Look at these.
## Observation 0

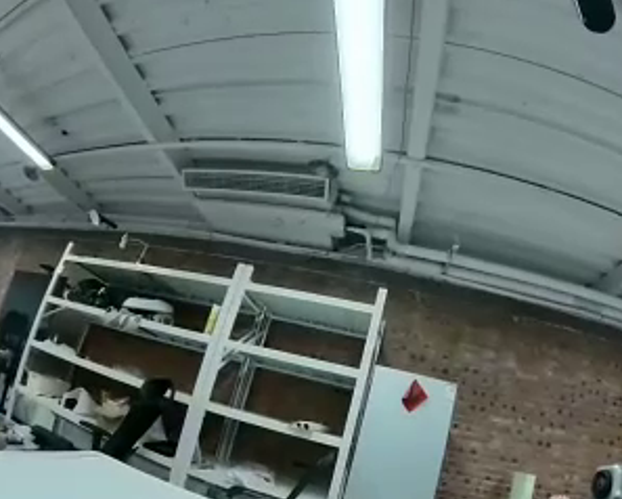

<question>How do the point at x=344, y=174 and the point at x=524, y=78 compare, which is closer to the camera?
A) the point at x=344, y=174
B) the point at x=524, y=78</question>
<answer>B)</answer>
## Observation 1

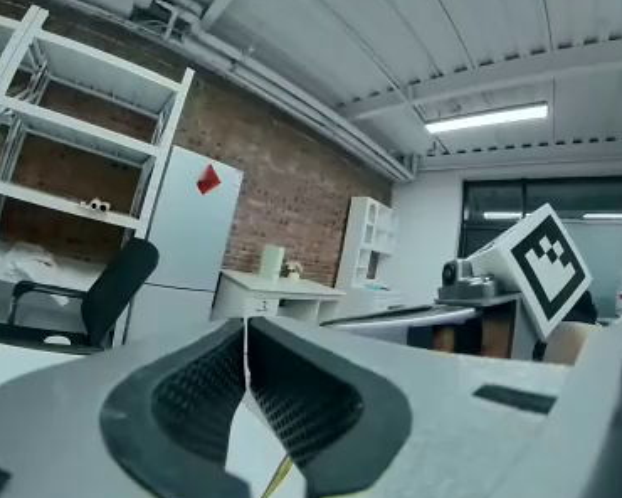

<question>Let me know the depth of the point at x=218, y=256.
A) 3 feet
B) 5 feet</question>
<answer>B)</answer>
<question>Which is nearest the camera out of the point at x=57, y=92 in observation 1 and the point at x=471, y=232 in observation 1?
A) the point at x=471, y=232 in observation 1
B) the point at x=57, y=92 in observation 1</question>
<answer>B)</answer>
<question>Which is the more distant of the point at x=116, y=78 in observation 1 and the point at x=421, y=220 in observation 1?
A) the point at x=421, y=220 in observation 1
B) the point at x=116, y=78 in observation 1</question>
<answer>A)</answer>
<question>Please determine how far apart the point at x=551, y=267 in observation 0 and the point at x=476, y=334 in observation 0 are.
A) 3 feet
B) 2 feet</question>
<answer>A)</answer>
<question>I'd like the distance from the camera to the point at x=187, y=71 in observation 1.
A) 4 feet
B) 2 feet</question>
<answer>A)</answer>
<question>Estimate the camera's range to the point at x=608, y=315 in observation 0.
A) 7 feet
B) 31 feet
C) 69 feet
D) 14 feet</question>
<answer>A)</answer>
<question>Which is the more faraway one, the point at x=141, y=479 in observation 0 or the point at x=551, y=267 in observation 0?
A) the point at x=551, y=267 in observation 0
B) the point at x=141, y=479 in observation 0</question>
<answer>A)</answer>
